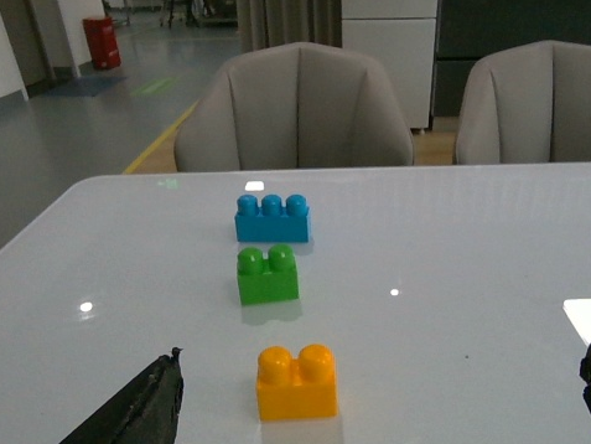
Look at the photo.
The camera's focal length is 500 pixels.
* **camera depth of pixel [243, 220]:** 652 mm
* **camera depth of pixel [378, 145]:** 980 mm
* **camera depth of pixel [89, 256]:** 664 mm
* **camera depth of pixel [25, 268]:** 646 mm
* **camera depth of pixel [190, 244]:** 670 mm
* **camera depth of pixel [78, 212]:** 789 mm
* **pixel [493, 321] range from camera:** 487 mm
